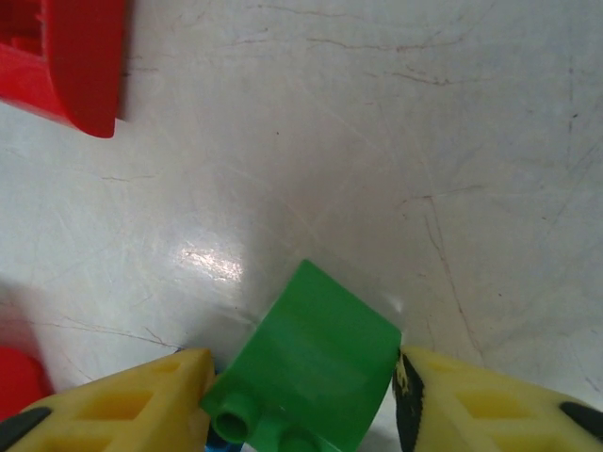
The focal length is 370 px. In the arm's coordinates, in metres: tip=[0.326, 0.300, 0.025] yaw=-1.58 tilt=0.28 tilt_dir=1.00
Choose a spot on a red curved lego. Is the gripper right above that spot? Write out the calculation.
Red curved lego: at (59, 44)
Going straight down, the gripper lands at: (303, 366)
Offset right in the image ≈ -0.044 m
Offset up in the image ≈ 0.075 m
Image right, in the arm's axes = (cos(yaw), sin(yaw)) = (cos(-1.58), sin(-1.58)) = (-0.009, -1.000)
Image up, in the arm's axes = (-sin(yaw), cos(yaw)) = (1.000, -0.009)
Move = offset right × image right + offset up × image up = -0.044 × (-0.009, -1.000) + 0.075 × (1.000, -0.009) = (0.075, 0.043) m
Goal = tip + move = (0.326, 0.300) + (0.075, 0.043) = (0.401, 0.343) m
Length of the move = √(0.075² + 0.043²) = 0.086 m
Lined up (within 0.02 m)? 0.086 ≥ 0.02, so no
